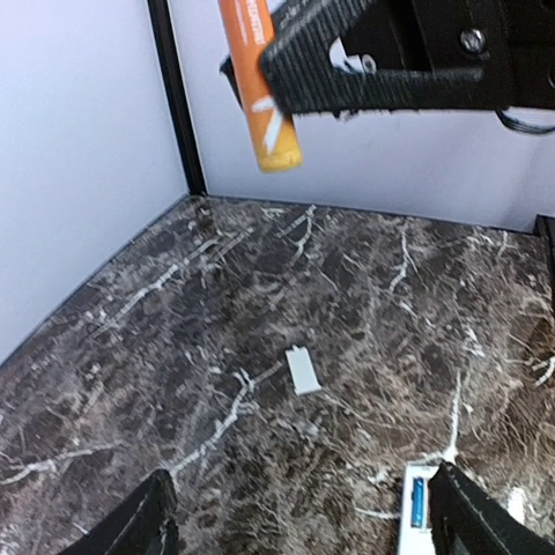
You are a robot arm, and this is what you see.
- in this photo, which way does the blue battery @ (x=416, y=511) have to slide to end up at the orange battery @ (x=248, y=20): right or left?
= left
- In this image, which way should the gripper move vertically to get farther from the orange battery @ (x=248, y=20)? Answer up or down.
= down
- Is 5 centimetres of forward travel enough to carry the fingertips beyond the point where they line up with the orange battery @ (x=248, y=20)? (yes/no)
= yes
